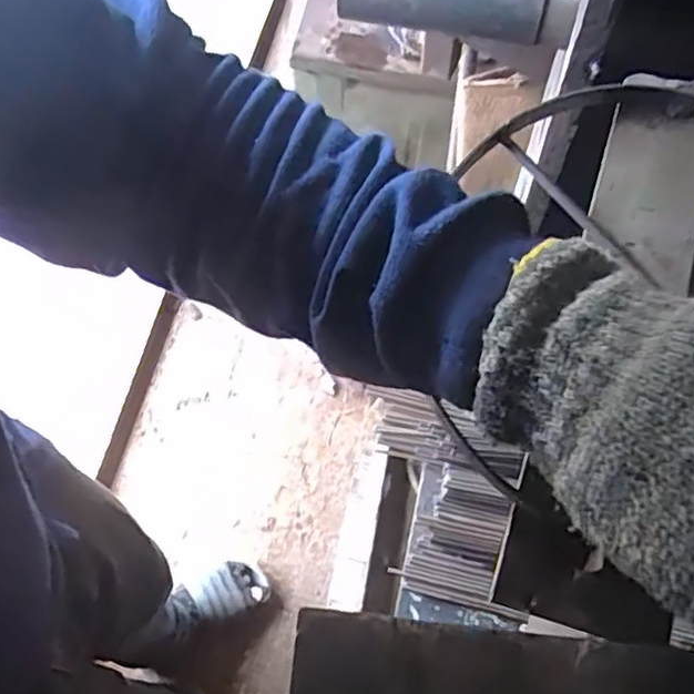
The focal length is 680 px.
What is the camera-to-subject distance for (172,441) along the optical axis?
129.0 cm

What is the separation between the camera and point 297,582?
118.9 cm

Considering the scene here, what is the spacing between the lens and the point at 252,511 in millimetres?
1233

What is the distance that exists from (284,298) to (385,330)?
6.2 centimetres

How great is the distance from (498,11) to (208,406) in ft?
3.353

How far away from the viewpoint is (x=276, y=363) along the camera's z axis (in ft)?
4.393

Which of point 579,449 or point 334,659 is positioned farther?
point 334,659

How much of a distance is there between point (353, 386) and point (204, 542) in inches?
15.55

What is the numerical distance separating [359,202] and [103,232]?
140 millimetres

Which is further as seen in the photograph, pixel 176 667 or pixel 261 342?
pixel 261 342

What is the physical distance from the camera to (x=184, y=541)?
47.70 inches

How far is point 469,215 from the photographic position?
210 mm

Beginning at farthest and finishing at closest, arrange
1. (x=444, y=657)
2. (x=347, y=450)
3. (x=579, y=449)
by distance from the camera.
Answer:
(x=347, y=450)
(x=444, y=657)
(x=579, y=449)

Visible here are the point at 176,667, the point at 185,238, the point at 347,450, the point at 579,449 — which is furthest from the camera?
the point at 347,450

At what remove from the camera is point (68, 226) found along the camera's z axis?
31.8 centimetres

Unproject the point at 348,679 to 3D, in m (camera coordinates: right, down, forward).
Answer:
(0.000, 0.104, 0.215)

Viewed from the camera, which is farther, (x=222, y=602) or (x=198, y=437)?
(x=198, y=437)

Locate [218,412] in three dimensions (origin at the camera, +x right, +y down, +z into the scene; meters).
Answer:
(-0.253, 0.129, 1.324)

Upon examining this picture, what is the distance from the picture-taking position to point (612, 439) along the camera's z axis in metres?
0.167

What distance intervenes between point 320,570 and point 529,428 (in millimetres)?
1068

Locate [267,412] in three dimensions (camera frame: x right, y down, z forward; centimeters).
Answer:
(-15.5, 12.8, 131.1)

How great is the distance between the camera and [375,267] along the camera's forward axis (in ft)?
0.711

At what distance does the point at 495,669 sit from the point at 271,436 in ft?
3.610
